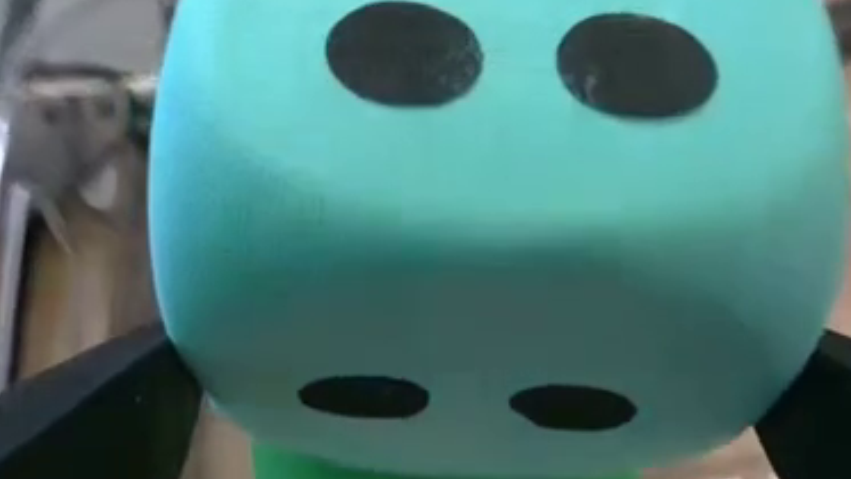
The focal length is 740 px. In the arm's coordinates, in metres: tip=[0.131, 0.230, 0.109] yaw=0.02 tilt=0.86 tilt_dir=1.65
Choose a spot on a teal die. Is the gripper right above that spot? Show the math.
Teal die: pixel (500, 195)
Spot straight below the gripper: (476, 334)
Error right in the image ≈ 0.002 m
Error up in the image ≈ -0.004 m
Image right, in the arm's axes = (cos(yaw), sin(yaw)) = (cos(0.02), sin(0.02)) = (1.000, 0.020)
Image up, in the arm's axes = (-sin(yaw), cos(yaw)) = (-0.020, 1.000)
Move = error right × image right + error up × image up = 0.002 × (1.000, 0.020) + (-0.004) × (-0.020, 1.000) = (0.002, -0.004) m
Goal = tip + move = (0.131, 0.230) + (0.002, -0.004) = (0.133, 0.226) m
Distance to move = √(0.002² + (-0.004)²) = 0.004 m
Lined up (within 0.02 m)? 0.004 < 0.02, so yes
